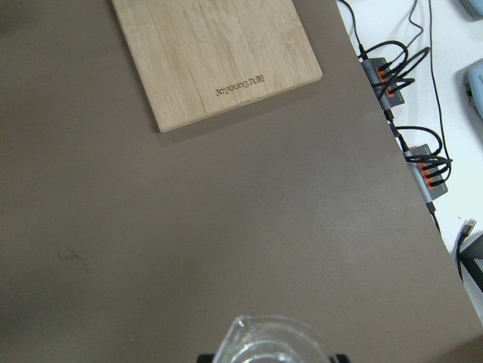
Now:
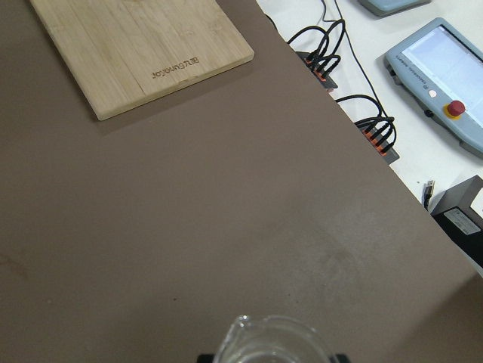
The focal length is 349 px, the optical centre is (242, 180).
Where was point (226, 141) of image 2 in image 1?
[275, 168]
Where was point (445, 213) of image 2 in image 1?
[475, 259]
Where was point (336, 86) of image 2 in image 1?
[402, 102]
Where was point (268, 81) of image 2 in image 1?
[330, 106]
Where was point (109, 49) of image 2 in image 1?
[178, 57]
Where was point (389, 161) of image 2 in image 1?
[434, 196]
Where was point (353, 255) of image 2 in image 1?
[371, 298]
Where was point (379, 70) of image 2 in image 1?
[455, 86]
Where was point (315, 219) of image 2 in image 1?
[343, 259]
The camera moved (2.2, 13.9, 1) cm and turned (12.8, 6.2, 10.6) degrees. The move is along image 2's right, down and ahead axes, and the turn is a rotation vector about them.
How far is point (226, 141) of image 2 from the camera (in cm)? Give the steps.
Match in image 1: (275, 168)
Lens distortion: small
With the camera's turn undone = (275, 168) rotated by (-12.8, -6.2, -10.6) degrees = (242, 244)
Shift in y = 244 - 141 = 103 px
Pixels from centre = 244 - 180 = 64 px
Depth = (focal length * move down - pixels from centre * move ahead) / shift = (349 * 13.9 - 64 * 1) / 103 = (4851.1 - 64) / 103 = 4787.1 / 103 = 46.5 cm
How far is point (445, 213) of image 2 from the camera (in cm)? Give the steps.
Match in image 1: (475, 259)
Lens distortion: small
With the camera's turn undone = (475, 259) rotated by (-12.8, -6.2, -10.6) degrees = (454, 295)
Shift in y = 295 - 213 = 82 px
Pixels from centre = 295 - 180 = 115 px
Depth = (focal length * move down - pixels from centre * move ahead) / shift = (349 * 13.9 - 115 * 1) / 82 = (4851.1 - 115) / 82 = 4736.1 / 82 = 57.8 cm
